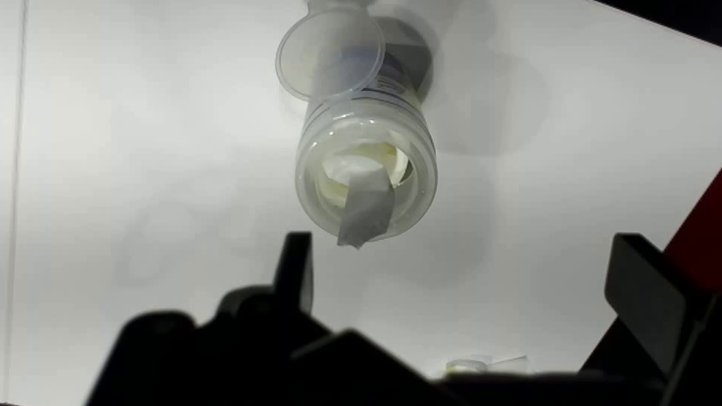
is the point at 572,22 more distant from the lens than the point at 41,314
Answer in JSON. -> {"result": false}
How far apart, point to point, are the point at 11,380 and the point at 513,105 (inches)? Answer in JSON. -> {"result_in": 31.1}
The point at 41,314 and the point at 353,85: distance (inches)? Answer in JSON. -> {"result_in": 23.1}
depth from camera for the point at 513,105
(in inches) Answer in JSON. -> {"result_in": 24.2}
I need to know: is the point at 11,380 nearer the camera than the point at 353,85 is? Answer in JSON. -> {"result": false}
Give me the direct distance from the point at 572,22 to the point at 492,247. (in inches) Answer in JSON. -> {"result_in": 11.3}
